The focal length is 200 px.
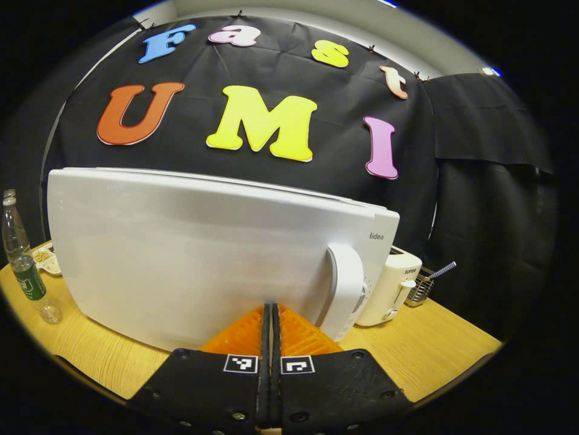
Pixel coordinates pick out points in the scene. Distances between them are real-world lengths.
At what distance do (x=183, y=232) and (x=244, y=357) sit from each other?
92mm

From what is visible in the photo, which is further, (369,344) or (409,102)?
(409,102)

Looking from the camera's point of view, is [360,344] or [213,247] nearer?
[213,247]

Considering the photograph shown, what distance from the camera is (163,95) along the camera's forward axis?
0.41 m

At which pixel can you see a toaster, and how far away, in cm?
(392, 290), 25.8 cm

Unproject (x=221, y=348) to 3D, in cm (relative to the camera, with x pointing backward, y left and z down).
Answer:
(-7.5, 3.5, 7.9)

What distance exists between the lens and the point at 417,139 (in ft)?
2.23

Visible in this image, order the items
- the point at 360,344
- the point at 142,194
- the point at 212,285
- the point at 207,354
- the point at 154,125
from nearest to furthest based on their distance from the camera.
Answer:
1. the point at 207,354
2. the point at 142,194
3. the point at 212,285
4. the point at 360,344
5. the point at 154,125

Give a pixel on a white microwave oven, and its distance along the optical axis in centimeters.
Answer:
(208, 254), 11.9 centimeters

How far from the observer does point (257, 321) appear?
4.38 inches

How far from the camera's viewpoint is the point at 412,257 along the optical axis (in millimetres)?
283

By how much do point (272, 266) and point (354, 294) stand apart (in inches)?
2.53

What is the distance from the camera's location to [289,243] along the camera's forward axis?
13.2cm

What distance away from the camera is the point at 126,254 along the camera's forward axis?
104mm

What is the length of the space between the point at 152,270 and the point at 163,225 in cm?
4.4

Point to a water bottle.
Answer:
[22,257]

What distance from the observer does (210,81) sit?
458 mm

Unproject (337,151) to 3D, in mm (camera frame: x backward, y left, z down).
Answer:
(-609, -165, -252)

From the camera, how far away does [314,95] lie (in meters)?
0.58

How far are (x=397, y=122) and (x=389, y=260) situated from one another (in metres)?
0.74

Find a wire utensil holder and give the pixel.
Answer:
[424, 287]
